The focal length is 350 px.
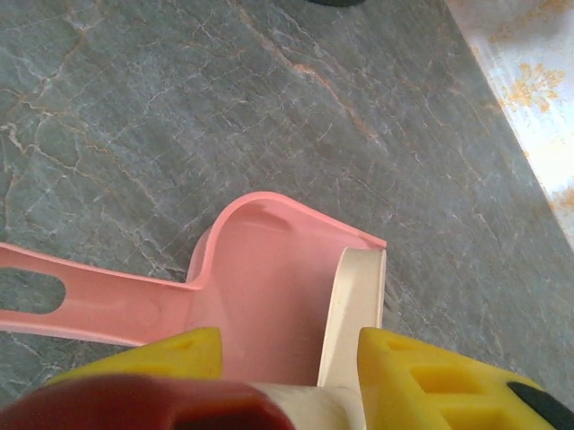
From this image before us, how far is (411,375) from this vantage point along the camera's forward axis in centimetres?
7.0

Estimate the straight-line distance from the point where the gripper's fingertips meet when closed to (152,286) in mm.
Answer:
69

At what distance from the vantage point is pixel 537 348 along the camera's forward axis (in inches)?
12.97

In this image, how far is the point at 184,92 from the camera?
7.88 inches

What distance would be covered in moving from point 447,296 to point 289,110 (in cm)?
19.0

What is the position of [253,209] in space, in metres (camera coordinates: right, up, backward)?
(-0.019, 0.001, -0.182)

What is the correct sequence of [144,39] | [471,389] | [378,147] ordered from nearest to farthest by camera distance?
[471,389] → [144,39] → [378,147]

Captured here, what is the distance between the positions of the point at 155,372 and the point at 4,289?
0.344ft

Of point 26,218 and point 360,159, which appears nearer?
point 26,218

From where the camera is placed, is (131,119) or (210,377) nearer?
(210,377)

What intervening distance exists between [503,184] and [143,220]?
36.7 cm

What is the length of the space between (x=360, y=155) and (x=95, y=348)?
8.11 inches

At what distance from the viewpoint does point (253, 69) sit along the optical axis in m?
0.231

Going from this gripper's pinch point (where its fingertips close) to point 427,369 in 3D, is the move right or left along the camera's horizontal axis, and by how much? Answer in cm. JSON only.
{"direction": "right", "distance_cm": 2.8}

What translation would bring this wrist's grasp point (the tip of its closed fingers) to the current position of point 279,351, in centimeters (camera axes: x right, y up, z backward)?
(-0.6, -4.0, -9.5)

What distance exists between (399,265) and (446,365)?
191mm

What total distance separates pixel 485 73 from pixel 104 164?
0.439 m

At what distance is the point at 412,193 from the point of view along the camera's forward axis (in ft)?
0.943

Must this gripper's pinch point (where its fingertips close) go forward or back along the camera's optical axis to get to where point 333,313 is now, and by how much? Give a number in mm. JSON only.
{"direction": "forward", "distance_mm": 84}

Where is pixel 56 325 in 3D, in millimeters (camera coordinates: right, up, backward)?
(-77, -37, -114)

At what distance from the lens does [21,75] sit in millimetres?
158

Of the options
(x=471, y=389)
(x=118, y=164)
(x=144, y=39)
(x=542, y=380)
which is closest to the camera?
(x=471, y=389)

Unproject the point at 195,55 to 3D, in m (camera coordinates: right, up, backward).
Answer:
(-0.058, 0.095, -0.210)

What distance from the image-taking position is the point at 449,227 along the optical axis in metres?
0.303

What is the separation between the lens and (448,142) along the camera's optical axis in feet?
1.106

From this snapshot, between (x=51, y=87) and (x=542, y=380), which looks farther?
(x=542, y=380)

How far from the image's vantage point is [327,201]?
237 millimetres
